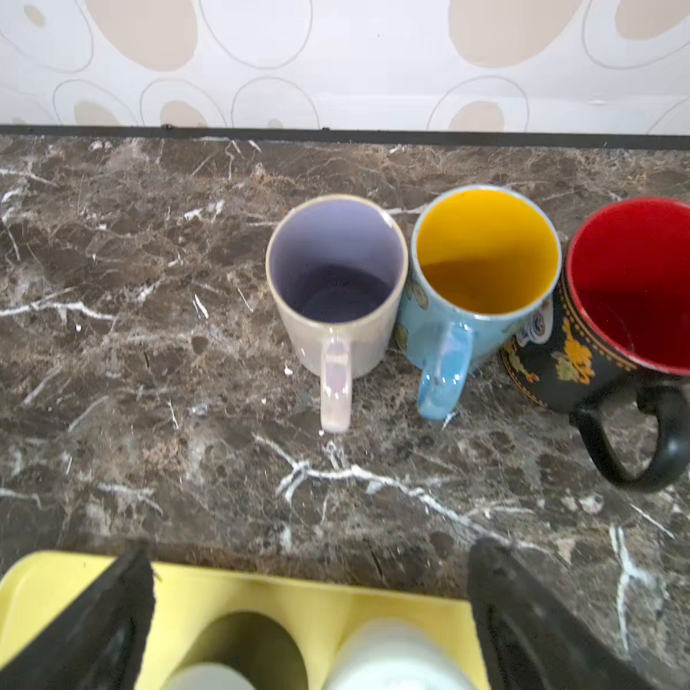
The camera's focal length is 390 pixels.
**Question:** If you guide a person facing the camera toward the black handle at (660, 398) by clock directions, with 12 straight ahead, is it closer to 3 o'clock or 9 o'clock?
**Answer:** 9 o'clock

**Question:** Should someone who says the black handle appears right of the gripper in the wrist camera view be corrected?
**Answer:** no

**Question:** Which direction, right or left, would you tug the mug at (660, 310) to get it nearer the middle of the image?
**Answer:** left

